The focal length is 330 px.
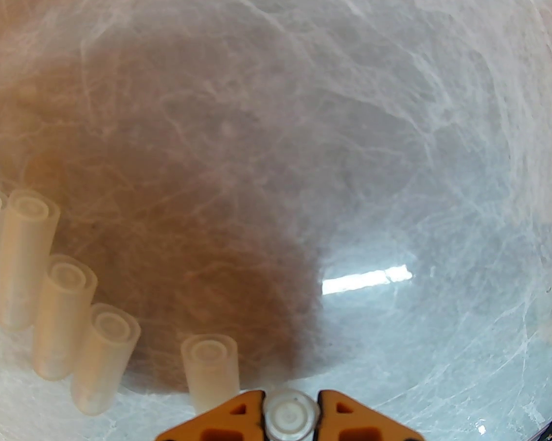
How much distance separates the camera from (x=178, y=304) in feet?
0.270

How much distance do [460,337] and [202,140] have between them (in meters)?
0.116

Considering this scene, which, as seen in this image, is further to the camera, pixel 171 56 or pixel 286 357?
pixel 286 357

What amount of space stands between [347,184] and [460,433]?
0.607ft

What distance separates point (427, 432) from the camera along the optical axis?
0.132 meters

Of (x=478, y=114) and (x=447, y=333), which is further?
(x=447, y=333)

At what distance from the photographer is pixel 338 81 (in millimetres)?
71

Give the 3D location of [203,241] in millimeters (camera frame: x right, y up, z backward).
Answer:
(-18, -5, -78)

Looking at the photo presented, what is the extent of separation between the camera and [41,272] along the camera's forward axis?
6.5cm

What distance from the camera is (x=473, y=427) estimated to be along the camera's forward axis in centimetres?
14.7

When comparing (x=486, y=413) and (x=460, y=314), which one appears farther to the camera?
(x=486, y=413)

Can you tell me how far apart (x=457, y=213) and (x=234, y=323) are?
74mm

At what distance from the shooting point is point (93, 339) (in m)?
0.071

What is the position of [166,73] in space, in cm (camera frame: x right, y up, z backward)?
(-2.4, 3.3, -6.4)

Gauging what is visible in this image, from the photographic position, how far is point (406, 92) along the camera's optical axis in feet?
0.244

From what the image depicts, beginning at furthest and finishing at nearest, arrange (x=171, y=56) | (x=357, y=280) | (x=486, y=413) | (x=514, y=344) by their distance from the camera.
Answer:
1. (x=486, y=413)
2. (x=514, y=344)
3. (x=357, y=280)
4. (x=171, y=56)

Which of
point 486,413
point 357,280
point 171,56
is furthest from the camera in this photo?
point 486,413

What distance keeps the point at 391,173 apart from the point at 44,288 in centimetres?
9.5

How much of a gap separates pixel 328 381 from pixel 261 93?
3.62 inches

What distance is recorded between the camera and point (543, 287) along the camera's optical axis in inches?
4.43

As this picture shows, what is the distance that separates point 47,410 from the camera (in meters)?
0.087

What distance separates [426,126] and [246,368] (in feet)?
0.289

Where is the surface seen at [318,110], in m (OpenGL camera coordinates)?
(0.010, 0.026, -0.073)
